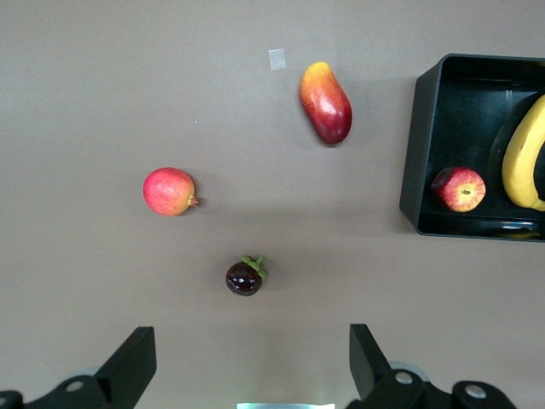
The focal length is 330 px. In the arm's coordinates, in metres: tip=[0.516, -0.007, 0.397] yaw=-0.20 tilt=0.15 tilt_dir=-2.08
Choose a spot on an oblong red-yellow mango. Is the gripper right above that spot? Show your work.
Oblong red-yellow mango: at (325, 102)
Going straight down, the gripper lands at: (279, 189)
Gap right in the picture ≈ 0.069 m
Gap up in the picture ≈ 0.136 m
Picture right, in the arm's axes = (cos(yaw), sin(yaw)) = (cos(-0.20), sin(-0.20)) = (0.980, -0.199)
Picture up, in the arm's axes = (-sin(yaw), cos(yaw)) = (0.199, 0.980)
Move = gap right × picture right + gap up × picture up = 0.069 × (0.980, -0.199) + 0.136 × (0.199, 0.980) = (0.095, 0.120) m
Target = tip + move = (0.516, -0.007) + (0.095, 0.120) = (0.611, 0.113) m
Distance to move = √(0.095² + 0.120²) = 0.153 m
Lined up (within 0.02 m)? 0.153 ≥ 0.02, so no
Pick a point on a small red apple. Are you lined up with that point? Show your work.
Small red apple: at (458, 188)
Going straight down, the gripper lands at: (279, 189)
Gap right in the picture ≈ 0.267 m
Gap up in the picture ≈ 0.009 m
Picture right, in the arm's axes = (cos(yaw), sin(yaw)) = (cos(-0.20), sin(-0.20)) = (0.980, -0.199)
Picture up, in the arm's axes = (-sin(yaw), cos(yaw)) = (0.199, 0.980)
Move = gap right × picture right + gap up × picture up = 0.267 × (0.980, -0.199) + 0.009 × (0.199, 0.980) = (0.263, -0.044) m
Target = tip + move = (0.516, -0.007) + (0.263, -0.044) = (0.779, -0.051) m
Distance to move = √(0.263² + (-0.044)²) = 0.267 m
Lined up (within 0.02 m)? 0.267 ≥ 0.02, so no
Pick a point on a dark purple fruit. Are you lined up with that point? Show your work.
Dark purple fruit: at (244, 276)
Going straight down, the gripper lands at: (279, 189)
Gap right in the picture ≈ -0.058 m
Gap up in the picture ≈ -0.135 m
Picture right, in the arm's axes = (cos(yaw), sin(yaw)) = (cos(-0.20), sin(-0.20)) = (0.980, -0.199)
Picture up, in the arm's axes = (-sin(yaw), cos(yaw)) = (0.199, 0.980)
Move = gap right × picture right + gap up × picture up = -0.058 × (0.980, -0.199) + (-0.135) × (0.199, 0.980) = (-0.084, -0.121) m
Target = tip + move = (0.516, -0.007) + (-0.084, -0.121) = (0.432, -0.128) m
Distance to move = √((-0.084)² + (-0.121)²) = 0.147 m
Lined up (within 0.02 m)? 0.147 ≥ 0.02, so no
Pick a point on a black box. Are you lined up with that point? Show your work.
Black box: at (419, 137)
Going straight down, the gripper lands at: (279, 189)
Gap right in the picture ≈ 0.206 m
Gap up in the picture ≈ 0.085 m
Picture right, in the arm's axes = (cos(yaw), sin(yaw)) = (cos(-0.20), sin(-0.20)) = (0.980, -0.199)
Picture up, in the arm's axes = (-sin(yaw), cos(yaw)) = (0.199, 0.980)
Move = gap right × picture right + gap up × picture up = 0.206 × (0.980, -0.199) + 0.085 × (0.199, 0.980) = (0.219, 0.042) m
Target = tip + move = (0.516, -0.007) + (0.219, 0.042) = (0.735, 0.035) m
Distance to move = √(0.219² + 0.042²) = 0.223 m
Lined up (within 0.02 m)? 0.223 ≥ 0.02, so no
